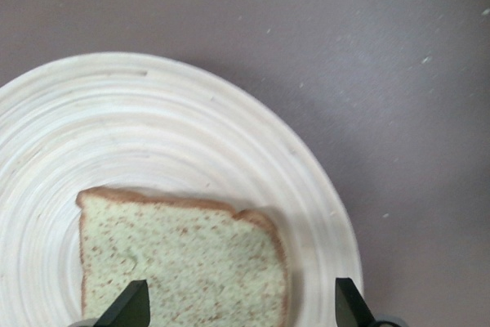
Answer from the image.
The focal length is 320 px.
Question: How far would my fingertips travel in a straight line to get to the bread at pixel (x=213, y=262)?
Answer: 3.4 cm.

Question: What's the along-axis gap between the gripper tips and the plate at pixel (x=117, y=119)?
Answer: 4.7 cm.

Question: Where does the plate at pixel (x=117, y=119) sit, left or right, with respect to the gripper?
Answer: Left.

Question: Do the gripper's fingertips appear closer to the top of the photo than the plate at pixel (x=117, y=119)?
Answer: No.

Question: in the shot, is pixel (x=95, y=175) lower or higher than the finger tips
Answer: Higher.

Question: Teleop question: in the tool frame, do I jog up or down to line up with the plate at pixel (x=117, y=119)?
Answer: Up.

